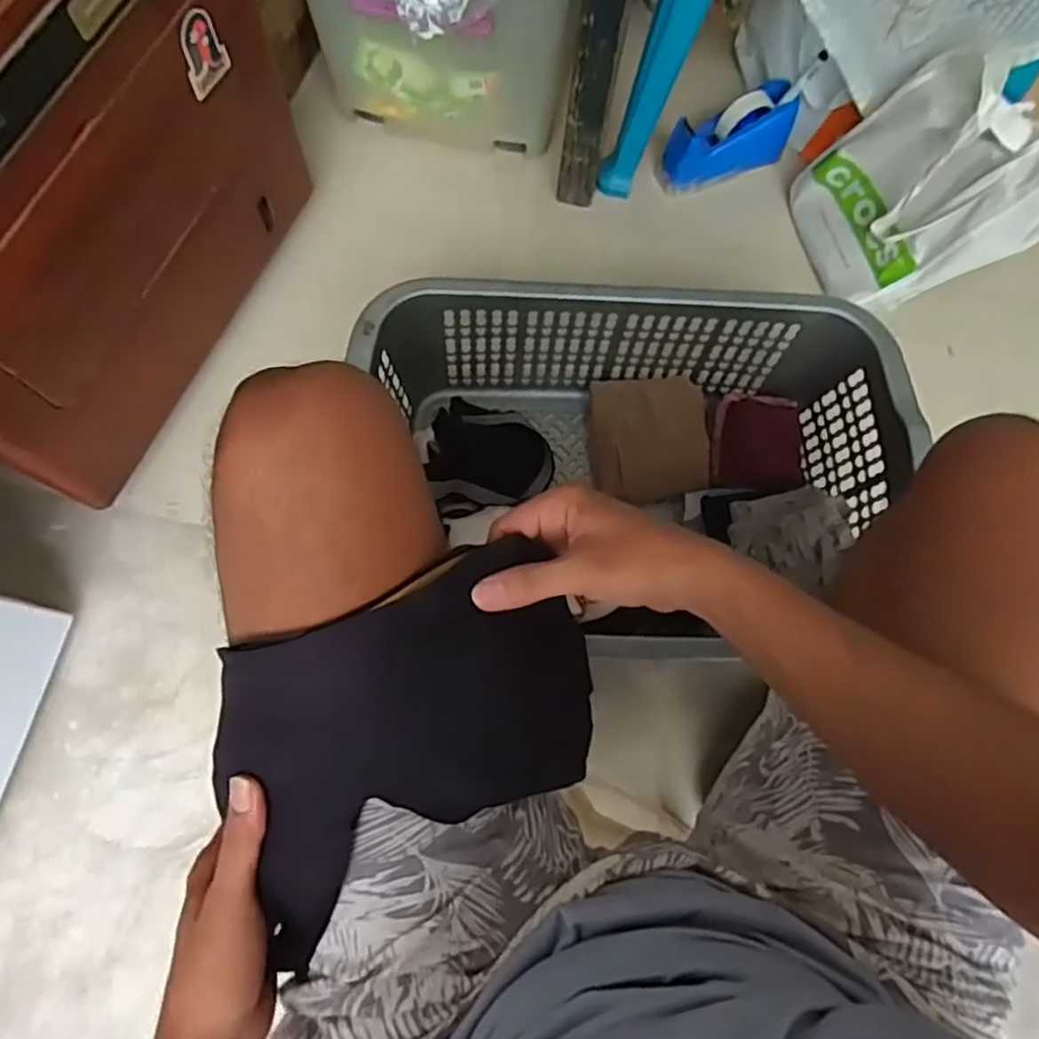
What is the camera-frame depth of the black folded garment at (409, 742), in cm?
39.3
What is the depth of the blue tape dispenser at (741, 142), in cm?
104.1
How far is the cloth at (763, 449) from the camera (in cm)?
93.1
